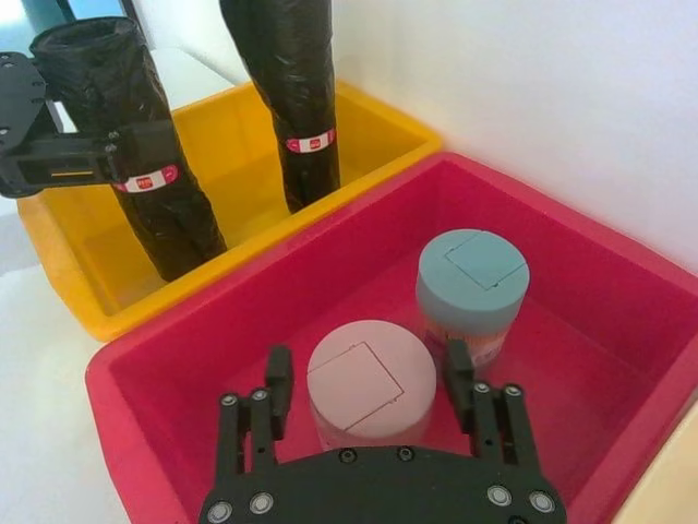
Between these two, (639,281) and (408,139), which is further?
(408,139)

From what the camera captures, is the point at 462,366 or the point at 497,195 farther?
the point at 497,195

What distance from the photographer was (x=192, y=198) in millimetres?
260

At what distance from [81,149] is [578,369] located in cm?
28.0

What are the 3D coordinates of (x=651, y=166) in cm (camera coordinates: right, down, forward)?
(14.9, -4.7, 21.0)

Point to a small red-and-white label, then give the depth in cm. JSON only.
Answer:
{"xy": [147, 178], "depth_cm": 23.5}

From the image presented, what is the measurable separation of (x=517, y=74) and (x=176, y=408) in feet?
0.85

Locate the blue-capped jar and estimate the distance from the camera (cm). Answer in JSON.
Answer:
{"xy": [470, 278], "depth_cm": 19.1}

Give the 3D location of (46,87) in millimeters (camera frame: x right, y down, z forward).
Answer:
(-145, -83, 202)

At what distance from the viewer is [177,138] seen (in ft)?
0.78

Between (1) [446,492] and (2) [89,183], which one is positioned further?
(2) [89,183]

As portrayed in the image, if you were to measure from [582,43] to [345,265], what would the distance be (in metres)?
0.17

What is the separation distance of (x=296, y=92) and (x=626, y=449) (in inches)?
9.34

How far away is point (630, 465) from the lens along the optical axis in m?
0.15

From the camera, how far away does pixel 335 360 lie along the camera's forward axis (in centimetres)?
16.6

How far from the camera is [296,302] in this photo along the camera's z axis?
0.25 meters

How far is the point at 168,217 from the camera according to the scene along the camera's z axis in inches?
9.99

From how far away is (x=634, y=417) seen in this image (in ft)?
0.52

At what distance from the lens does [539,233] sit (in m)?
0.25
